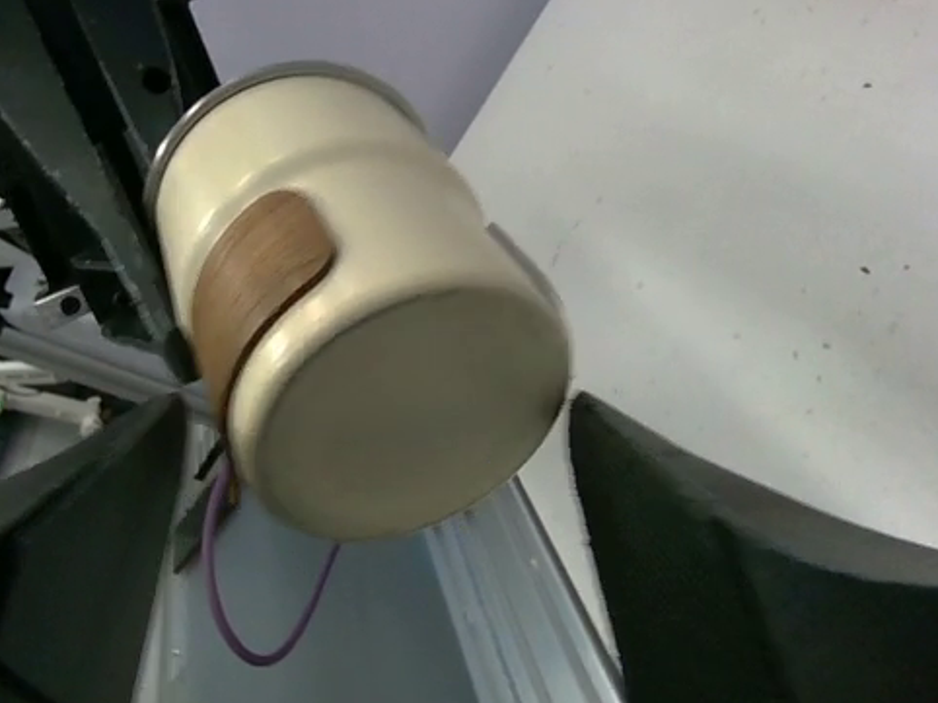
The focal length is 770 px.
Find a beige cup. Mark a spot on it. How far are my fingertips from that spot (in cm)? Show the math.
Where the fingertips would meet: at (374, 381), depth: about 14.9 cm
Beige cup: at (380, 343), depth: about 11.0 cm
Forward = object depth - fingertip depth = 11.0 - 14.9 = -3.9 cm
Right of the fingertips: about 0.1 cm
Down from the fingertips: about -1.0 cm
Straight-line distance = sqrt(forward^2 + right^2 + down^2) = sqrt((-3.9)^2 + 0.1^2 + (-1.0)^2) = 4.0 cm
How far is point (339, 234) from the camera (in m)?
0.117
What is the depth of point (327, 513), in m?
0.126
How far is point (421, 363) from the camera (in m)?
0.115
